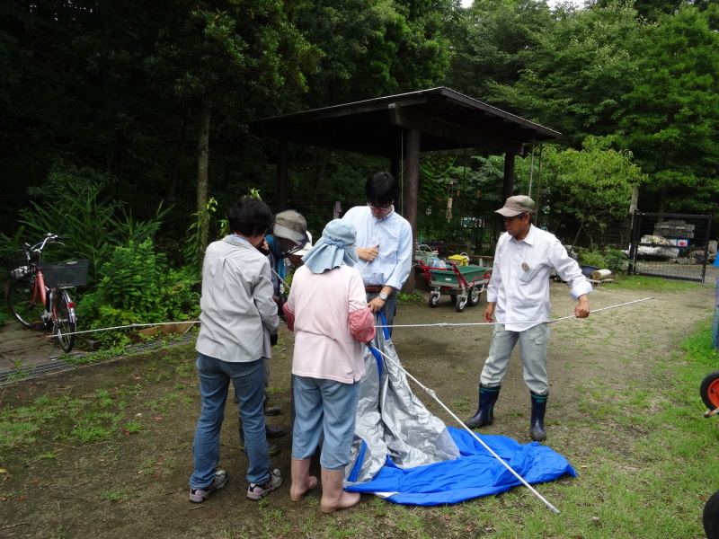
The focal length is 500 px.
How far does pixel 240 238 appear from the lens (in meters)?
2.71

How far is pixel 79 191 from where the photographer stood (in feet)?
22.5

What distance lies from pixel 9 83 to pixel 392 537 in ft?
27.0

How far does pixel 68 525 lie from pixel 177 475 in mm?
617

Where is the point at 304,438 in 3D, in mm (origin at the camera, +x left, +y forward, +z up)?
(295, 2676, -905)

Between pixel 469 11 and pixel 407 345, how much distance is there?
24.5 m

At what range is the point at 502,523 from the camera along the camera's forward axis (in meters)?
2.63

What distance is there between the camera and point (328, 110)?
8.14 m

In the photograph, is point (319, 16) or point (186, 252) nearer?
point (186, 252)

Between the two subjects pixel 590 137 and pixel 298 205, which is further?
pixel 590 137

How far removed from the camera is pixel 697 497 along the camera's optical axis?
2895mm

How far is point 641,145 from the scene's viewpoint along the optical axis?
18.4 metres

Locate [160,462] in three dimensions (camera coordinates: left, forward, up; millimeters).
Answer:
(1268, 3189, -1227)

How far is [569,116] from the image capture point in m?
20.2

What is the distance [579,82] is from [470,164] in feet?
17.4

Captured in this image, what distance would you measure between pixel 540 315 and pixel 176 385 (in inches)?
123

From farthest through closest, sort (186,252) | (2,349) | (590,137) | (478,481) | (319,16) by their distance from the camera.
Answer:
(590,137) > (319,16) > (186,252) > (2,349) > (478,481)

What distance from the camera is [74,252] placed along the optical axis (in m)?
6.07

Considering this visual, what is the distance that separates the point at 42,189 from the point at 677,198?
20.7 metres

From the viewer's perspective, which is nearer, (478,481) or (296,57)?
(478,481)

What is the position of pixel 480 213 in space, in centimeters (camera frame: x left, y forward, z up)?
(-348, 1442, 162)

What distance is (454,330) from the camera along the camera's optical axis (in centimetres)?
686

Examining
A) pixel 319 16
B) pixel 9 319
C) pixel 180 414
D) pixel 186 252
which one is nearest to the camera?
pixel 180 414
